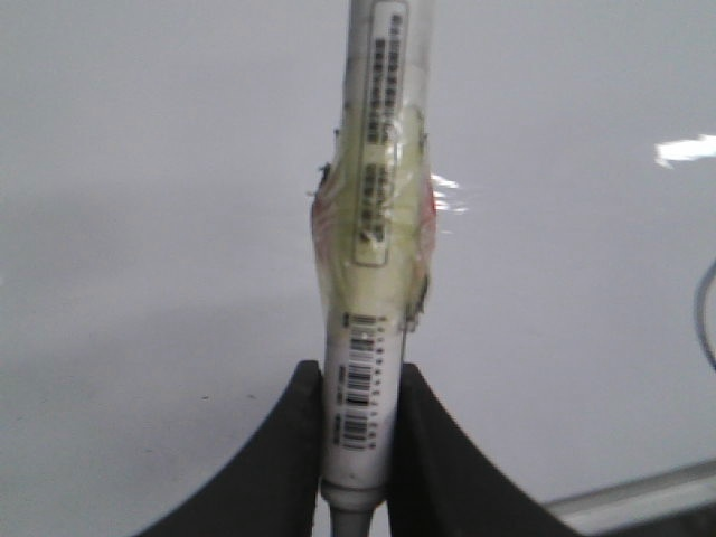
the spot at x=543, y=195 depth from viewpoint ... 10 inches
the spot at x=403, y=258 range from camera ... 3 inches
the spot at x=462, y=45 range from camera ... 9 inches
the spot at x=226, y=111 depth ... 9 inches
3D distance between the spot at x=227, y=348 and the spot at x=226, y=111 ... 4 inches
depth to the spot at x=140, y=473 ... 9 inches
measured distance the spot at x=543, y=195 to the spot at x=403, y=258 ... 7 inches
